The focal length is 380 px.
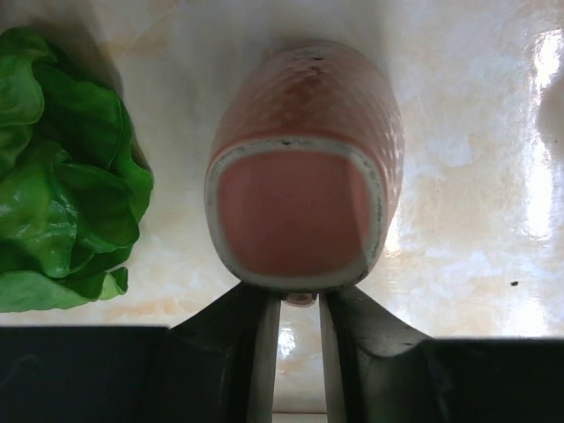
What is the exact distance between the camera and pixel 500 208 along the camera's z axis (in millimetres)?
170

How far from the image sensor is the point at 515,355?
0.032 metres

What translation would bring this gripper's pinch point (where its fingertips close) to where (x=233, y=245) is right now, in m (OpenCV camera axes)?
(-0.017, -0.011, -0.057)

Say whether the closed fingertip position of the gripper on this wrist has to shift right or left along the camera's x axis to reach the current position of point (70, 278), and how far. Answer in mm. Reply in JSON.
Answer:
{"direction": "left", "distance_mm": 84}

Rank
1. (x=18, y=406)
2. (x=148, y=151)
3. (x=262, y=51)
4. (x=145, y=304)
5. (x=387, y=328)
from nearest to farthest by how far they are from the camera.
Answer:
(x=18, y=406)
(x=387, y=328)
(x=262, y=51)
(x=148, y=151)
(x=145, y=304)

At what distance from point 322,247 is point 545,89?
12.3cm

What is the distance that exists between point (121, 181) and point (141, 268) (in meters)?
0.063

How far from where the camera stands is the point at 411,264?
19.1cm

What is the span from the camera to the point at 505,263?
0.183 m

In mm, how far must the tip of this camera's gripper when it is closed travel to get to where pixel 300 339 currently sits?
97

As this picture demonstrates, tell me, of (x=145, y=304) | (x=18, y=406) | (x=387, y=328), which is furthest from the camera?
(x=145, y=304)

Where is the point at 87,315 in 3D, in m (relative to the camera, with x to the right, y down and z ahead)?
(-0.123, 0.066, 0.245)

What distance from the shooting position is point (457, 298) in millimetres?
197

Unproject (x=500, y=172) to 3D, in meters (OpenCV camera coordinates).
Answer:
(0.096, -0.017, 0.163)

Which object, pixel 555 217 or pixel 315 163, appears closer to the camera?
pixel 315 163

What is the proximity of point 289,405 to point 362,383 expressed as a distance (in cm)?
21.7

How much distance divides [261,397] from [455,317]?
0.466 ft

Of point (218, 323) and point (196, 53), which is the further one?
point (196, 53)

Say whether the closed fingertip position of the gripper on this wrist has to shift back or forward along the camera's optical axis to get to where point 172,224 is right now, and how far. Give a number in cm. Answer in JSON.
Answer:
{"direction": "forward", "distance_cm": 5.3}

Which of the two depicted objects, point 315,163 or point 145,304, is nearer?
point 315,163

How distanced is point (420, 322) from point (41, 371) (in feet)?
0.677

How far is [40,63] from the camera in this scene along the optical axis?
5.18 inches

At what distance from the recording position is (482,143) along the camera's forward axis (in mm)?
158

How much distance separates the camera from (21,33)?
0.143 m

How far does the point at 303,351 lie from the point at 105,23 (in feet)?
0.651

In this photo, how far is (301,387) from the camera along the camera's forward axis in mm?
247

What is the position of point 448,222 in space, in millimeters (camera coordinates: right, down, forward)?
(79, 5, 178)
